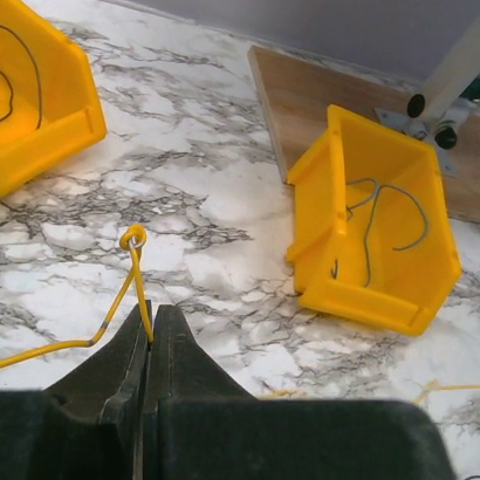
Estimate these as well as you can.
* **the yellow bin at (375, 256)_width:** 14 centimeters
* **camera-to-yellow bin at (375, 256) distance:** 45 centimeters
